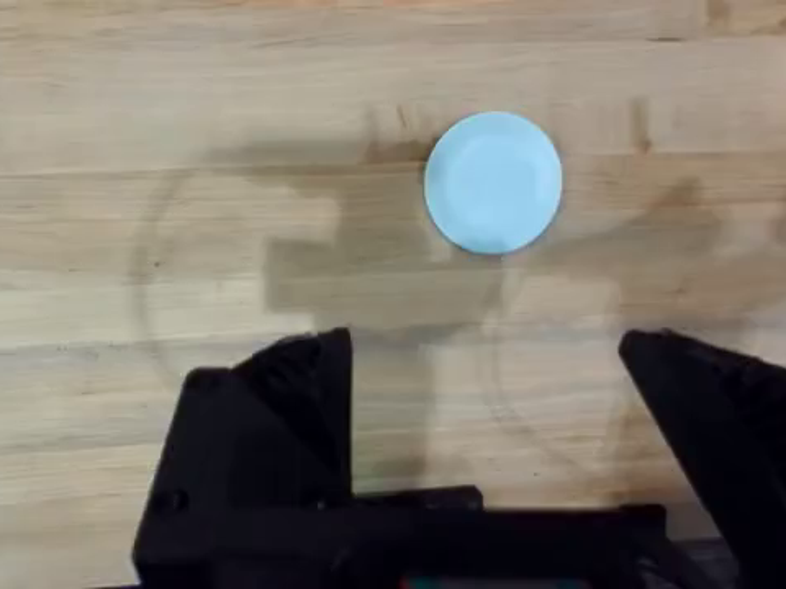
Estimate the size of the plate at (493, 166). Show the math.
Real span ≈ 11.4 cm
Edges: (492, 113), (492, 254)
Span in the image = 254 − 113 = 141 px
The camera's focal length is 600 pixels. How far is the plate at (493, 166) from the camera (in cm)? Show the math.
Depth = focal length × real span / span in the image = 600 × 11.4 / 141 = 48.5 cm
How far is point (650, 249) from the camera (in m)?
0.515
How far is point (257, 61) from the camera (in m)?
0.470
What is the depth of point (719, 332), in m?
0.532
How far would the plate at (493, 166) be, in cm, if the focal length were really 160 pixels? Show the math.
Depth = focal length × real span / span in the image = 160 × 11.4 / 141 = 12.9 cm
